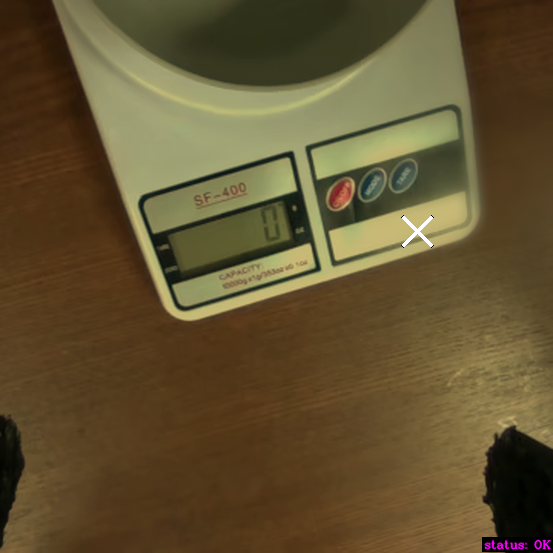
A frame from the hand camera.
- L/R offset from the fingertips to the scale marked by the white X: right by 7.1 centimeters
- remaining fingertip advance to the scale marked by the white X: 14.6 centimeters
